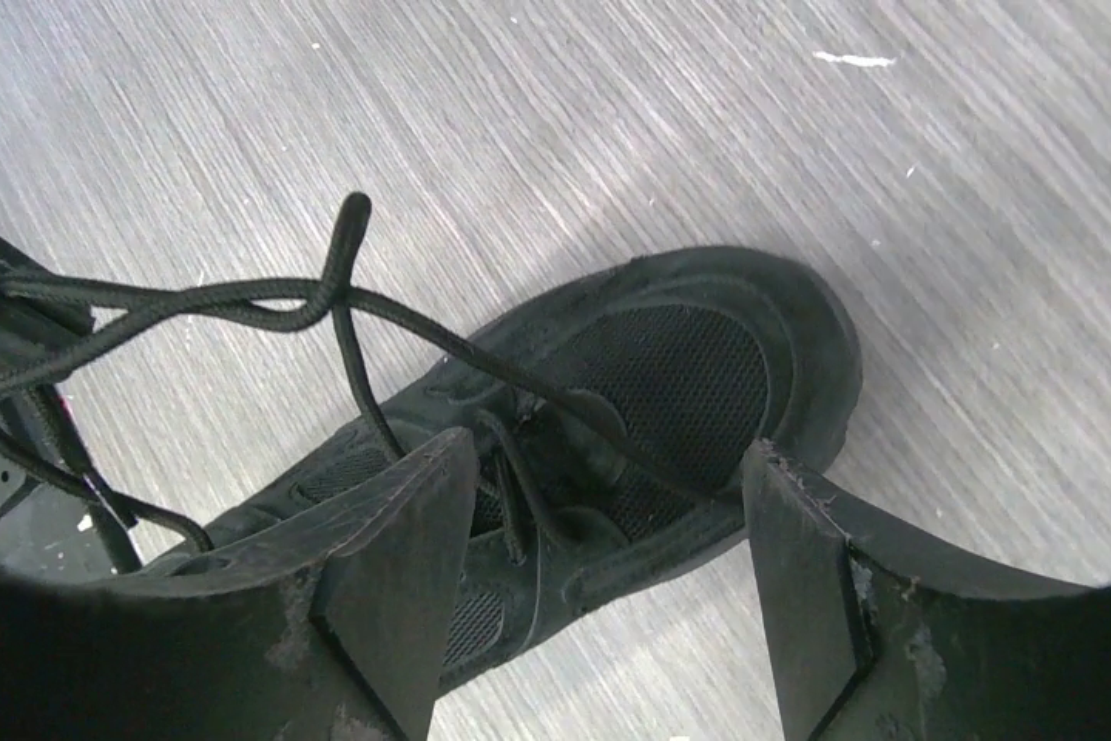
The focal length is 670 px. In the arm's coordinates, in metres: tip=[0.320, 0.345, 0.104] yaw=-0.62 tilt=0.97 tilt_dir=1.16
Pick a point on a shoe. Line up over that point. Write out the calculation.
Shoe: pixel (685, 354)
Where the gripper would land: (629, 444)
Error right in the picture ≈ 0.013 m
Error up in the picture ≈ 0.023 m
Picture right, in the arm's axes = (cos(yaw), sin(yaw)) = (cos(-0.62), sin(-0.62)) = (0.814, -0.581)
Picture up, in the arm's axes = (-sin(yaw), cos(yaw)) = (0.581, 0.814)
Move = error right · picture right + error up · picture up = 0.013 · (0.814, -0.581) + 0.023 · (0.581, 0.814) = (0.024, 0.011) m
New position = tip + move = (0.320, 0.345) + (0.024, 0.011) = (0.344, 0.356) m
Distance to move = √(0.024² + 0.011²) = 0.026 m
Lined up to begin with (within 0.02 m)? 0.026 ≥ 0.02, so no
